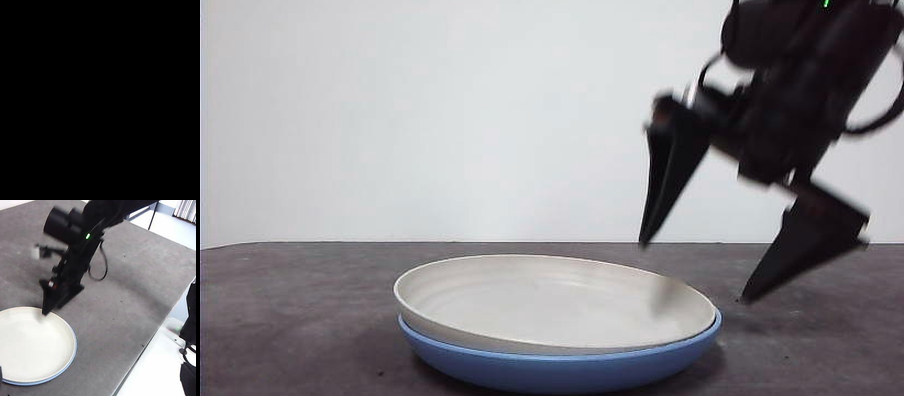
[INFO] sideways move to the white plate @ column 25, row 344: 15.0 cm left
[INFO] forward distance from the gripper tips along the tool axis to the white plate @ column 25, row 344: 37.4 cm
